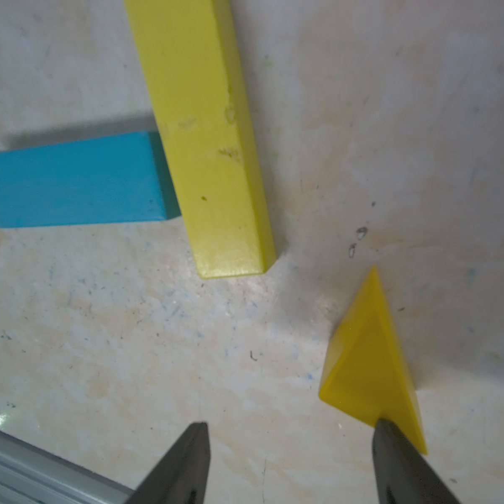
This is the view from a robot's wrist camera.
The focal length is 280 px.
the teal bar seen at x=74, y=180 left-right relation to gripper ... left
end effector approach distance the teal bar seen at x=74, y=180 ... 4.6 cm
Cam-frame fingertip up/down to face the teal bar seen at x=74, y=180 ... up
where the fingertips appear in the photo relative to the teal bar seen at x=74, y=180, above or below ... below
